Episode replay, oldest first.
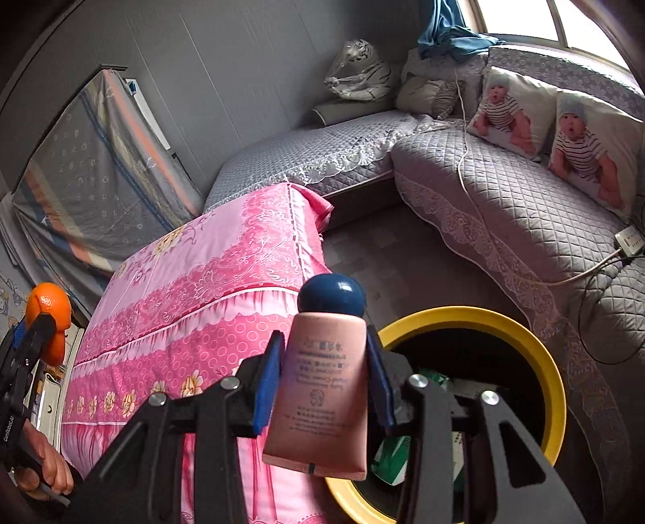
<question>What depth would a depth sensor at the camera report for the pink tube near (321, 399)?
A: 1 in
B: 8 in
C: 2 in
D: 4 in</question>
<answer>D</answer>
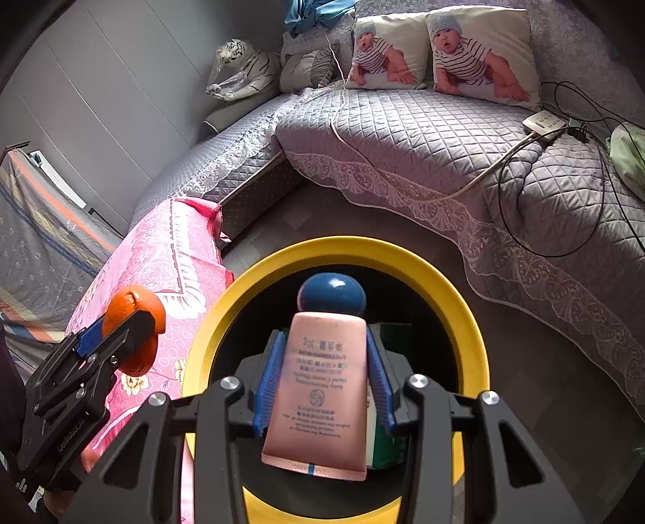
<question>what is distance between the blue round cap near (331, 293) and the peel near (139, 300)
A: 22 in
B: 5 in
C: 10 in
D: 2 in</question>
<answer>B</answer>
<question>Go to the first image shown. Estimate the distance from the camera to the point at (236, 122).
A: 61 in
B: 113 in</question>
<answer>A</answer>
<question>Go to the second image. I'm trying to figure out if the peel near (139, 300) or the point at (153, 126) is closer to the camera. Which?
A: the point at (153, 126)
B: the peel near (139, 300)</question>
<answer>B</answer>
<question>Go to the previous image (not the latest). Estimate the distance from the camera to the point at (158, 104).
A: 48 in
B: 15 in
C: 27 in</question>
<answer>A</answer>
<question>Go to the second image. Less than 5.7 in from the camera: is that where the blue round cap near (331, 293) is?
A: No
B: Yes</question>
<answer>B</answer>
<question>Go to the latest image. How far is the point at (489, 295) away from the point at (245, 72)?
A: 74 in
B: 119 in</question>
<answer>A</answer>
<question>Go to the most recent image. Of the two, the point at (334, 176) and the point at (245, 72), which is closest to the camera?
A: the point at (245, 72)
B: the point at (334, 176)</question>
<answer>B</answer>
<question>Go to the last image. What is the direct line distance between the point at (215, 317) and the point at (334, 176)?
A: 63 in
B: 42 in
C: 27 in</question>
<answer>C</answer>
